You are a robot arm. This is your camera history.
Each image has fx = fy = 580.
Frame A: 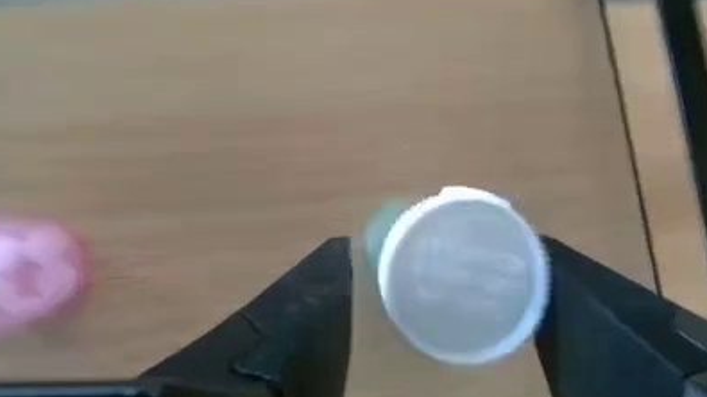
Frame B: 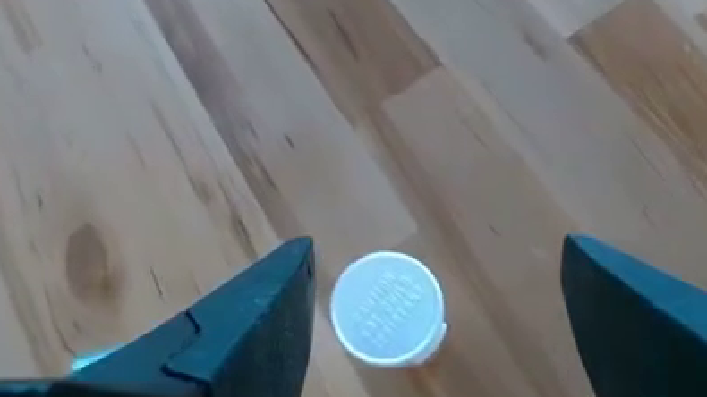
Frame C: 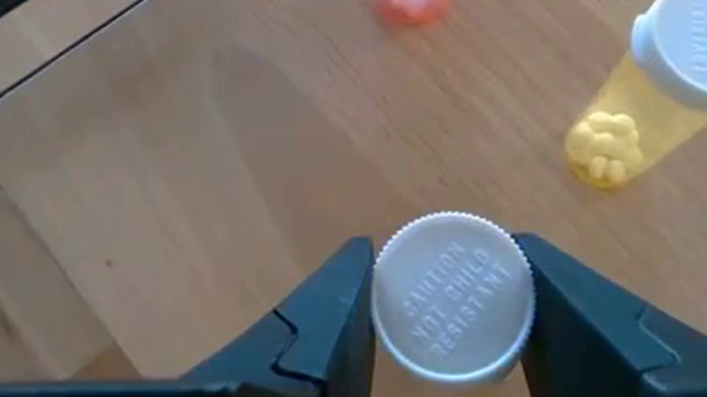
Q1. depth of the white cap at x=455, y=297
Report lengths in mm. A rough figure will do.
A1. Approx. 91 mm.

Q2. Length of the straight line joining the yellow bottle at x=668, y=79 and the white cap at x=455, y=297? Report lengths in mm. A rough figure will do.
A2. Approx. 59 mm.

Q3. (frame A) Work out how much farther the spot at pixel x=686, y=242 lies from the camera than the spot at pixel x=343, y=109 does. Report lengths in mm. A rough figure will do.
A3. Approx. 164 mm.

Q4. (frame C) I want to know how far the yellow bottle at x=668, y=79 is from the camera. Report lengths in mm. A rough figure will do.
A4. Approx. 103 mm.

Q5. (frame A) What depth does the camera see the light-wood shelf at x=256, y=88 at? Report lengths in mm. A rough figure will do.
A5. Approx. 156 mm.

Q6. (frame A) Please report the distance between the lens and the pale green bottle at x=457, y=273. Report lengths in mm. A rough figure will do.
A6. Approx. 88 mm.

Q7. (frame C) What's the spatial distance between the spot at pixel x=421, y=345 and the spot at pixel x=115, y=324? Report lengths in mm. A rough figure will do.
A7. Approx. 97 mm.

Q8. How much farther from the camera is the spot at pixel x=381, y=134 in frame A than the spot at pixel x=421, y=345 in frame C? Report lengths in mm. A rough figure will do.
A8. 68 mm.

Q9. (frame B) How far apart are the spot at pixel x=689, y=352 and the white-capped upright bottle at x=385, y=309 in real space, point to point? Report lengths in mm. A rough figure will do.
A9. Approx. 76 mm.

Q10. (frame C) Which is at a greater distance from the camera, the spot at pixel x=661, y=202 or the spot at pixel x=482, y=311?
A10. The spot at pixel x=661, y=202.

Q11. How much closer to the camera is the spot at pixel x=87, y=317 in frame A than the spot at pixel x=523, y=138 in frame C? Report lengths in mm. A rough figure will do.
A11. 23 mm.

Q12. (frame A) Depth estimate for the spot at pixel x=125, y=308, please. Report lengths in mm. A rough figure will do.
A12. Approx. 147 mm.

